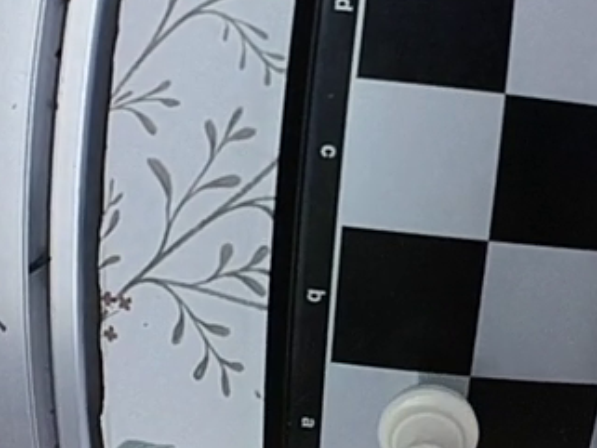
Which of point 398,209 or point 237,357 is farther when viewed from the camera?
point 237,357

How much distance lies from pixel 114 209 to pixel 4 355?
0.062 meters

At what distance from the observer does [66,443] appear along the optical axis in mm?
179

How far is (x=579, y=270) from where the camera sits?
5.00 inches

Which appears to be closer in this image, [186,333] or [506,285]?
[506,285]

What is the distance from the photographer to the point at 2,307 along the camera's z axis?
175 millimetres

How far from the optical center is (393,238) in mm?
134

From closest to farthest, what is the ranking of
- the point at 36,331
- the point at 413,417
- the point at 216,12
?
the point at 413,417, the point at 216,12, the point at 36,331

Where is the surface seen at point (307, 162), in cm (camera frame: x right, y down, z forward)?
(0.2, -1.3, 13.5)

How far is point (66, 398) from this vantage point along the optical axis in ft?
0.576

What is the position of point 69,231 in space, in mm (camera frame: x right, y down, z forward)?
(-62, 3, 166)

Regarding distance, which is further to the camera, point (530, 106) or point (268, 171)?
point (268, 171)

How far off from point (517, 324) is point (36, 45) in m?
0.142

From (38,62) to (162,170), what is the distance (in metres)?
0.048

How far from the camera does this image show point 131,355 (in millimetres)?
169

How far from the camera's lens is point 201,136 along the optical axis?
155 millimetres

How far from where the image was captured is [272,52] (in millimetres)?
149

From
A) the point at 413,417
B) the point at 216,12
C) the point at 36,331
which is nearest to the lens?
the point at 413,417

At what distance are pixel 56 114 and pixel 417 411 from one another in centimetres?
11.9

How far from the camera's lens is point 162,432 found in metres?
0.171

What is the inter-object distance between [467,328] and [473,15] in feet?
0.220

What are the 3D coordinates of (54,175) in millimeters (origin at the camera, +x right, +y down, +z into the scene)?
(-67, -12, 165)

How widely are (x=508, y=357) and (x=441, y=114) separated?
5.6 cm
